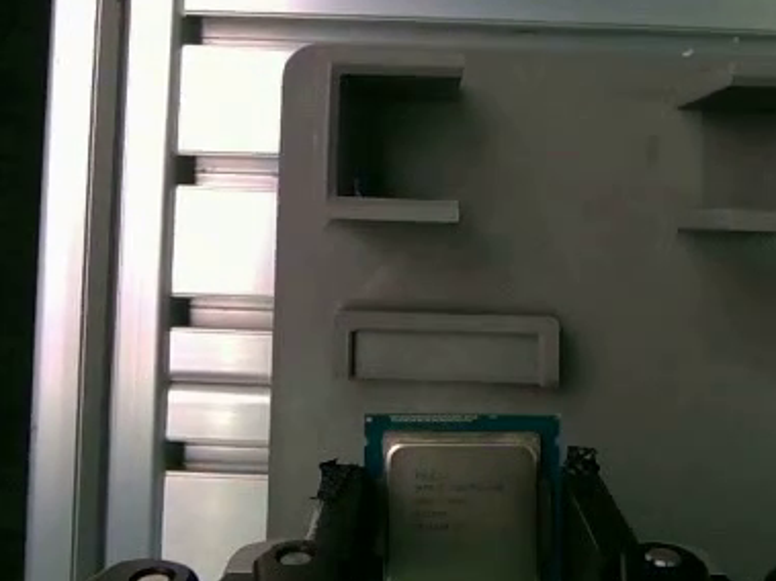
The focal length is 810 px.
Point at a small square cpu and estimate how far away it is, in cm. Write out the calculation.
Position in the image: (467, 483)
Opposite edges: (385, 511), (553, 511)
Span in pixels = 553 - 385 = 168 px
Real span ~ 3.0 cm
Distance = focal length * real span / span in pixels = 810 * 3.0 / 168 = 14.5 cm
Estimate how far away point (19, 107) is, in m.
1.09
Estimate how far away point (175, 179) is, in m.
0.23
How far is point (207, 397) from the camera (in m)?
0.23
